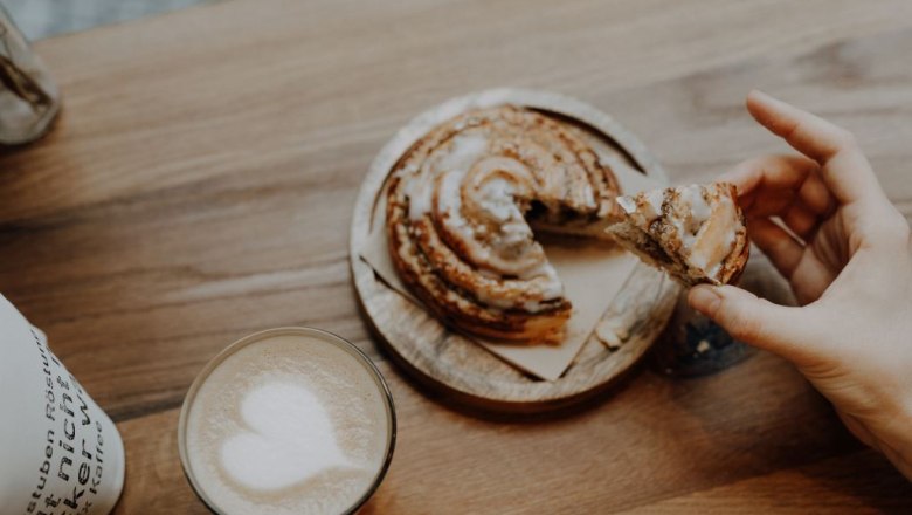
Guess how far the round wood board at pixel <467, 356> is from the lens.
608 mm, roughly.

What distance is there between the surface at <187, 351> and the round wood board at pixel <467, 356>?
approx 147 mm

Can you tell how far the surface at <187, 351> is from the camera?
I'd say 621 mm.

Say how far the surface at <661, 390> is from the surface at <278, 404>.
About 202 mm apart.

